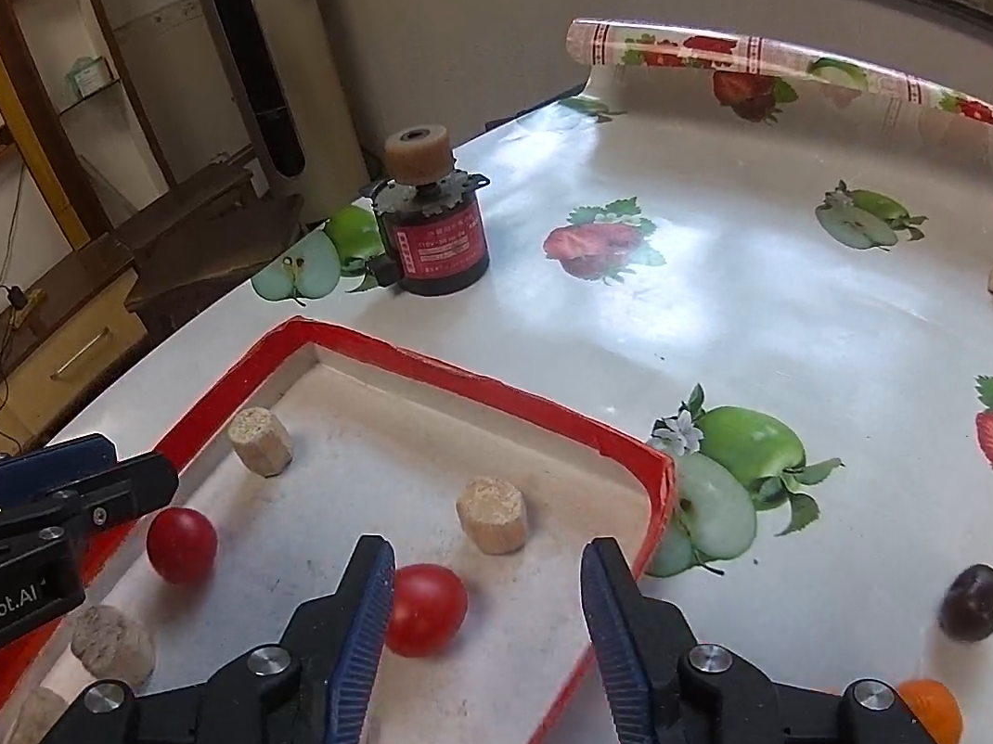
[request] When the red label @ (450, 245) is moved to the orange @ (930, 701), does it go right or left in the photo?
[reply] right
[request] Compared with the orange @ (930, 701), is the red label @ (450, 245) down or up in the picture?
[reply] up
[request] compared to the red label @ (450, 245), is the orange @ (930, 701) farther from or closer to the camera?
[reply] closer
